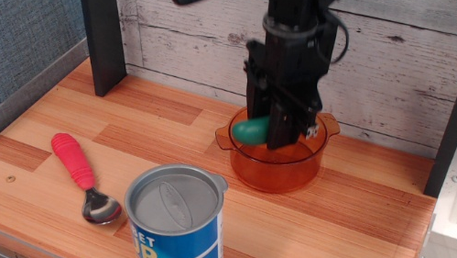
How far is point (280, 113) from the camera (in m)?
0.433
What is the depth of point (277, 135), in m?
0.450
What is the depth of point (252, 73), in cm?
46.3
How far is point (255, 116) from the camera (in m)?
0.485
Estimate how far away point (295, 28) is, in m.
0.397
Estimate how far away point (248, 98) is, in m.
0.478
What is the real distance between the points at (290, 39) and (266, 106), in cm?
9.2
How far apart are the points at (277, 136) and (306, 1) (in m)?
0.111
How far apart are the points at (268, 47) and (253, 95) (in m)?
0.051
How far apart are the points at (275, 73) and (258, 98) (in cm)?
4.5
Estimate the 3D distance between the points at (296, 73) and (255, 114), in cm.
6.5
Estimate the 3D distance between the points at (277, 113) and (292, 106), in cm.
1.3
